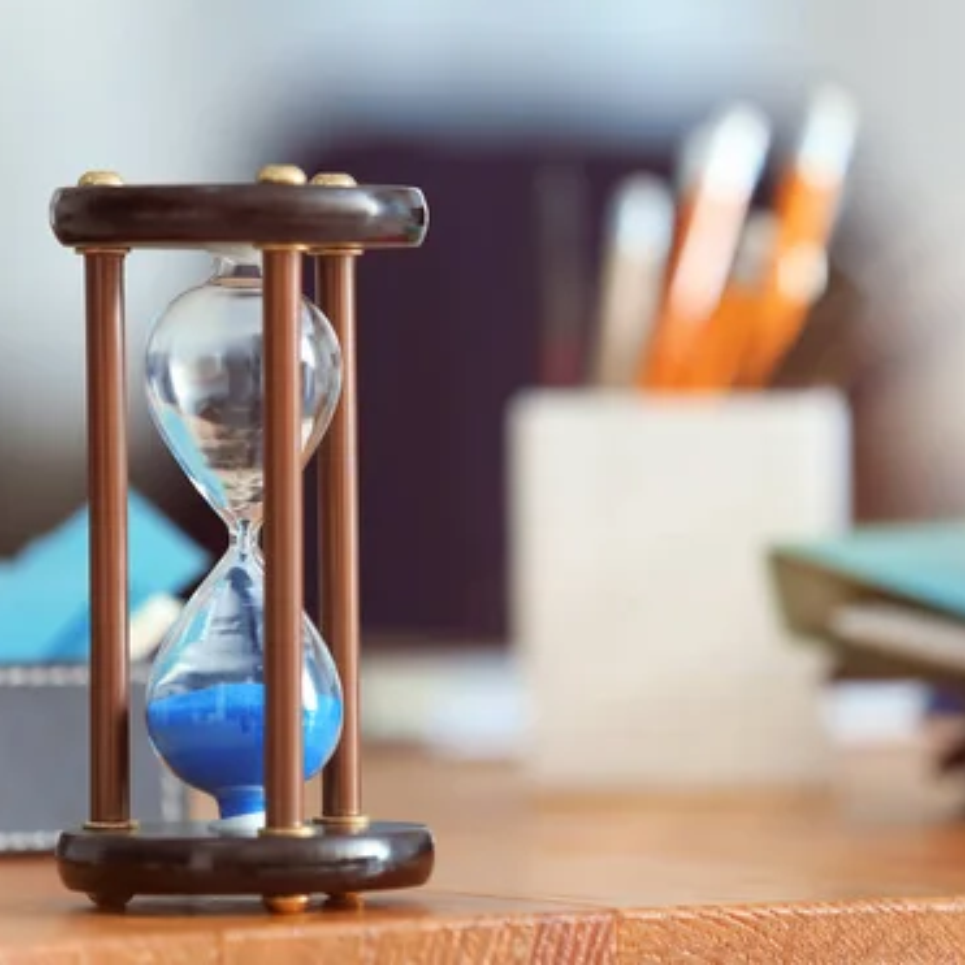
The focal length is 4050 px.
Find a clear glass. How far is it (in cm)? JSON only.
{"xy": [235, 591], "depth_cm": 75.4}
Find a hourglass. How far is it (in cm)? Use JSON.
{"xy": [251, 599], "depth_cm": 75.3}
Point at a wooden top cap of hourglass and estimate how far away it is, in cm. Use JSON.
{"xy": [237, 214], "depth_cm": 73.0}
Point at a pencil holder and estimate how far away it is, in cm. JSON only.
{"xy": [669, 583], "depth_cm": 109.1}
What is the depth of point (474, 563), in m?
1.67
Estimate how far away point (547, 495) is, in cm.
109.1
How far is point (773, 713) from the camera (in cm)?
108.4
